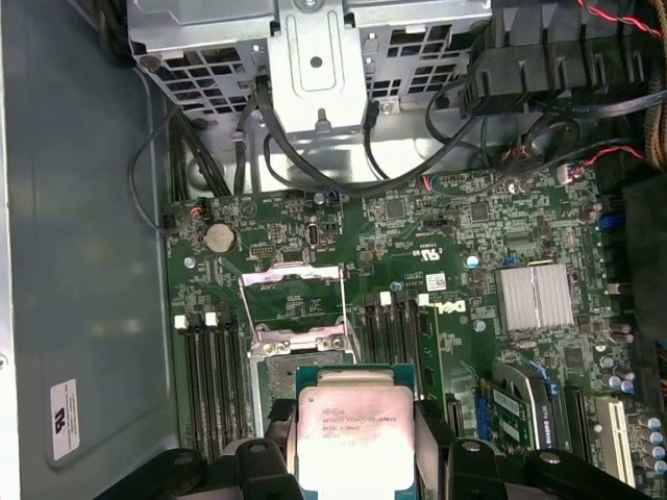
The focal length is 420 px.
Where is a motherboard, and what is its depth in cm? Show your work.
Location: (485, 292)
Edge pixels: (173, 338), (630, 334)
Apparent span = sqrt((630 - 173)^2 + (338 - 334)^2) = 457 px
Real span: about 30.7 cm
Distance from the camera = focal length * real span / apparent span = 420 * 30.7 / 457 = 28.2 cm
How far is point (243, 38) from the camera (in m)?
0.216
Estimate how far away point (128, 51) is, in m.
0.239
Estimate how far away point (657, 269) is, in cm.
23.5
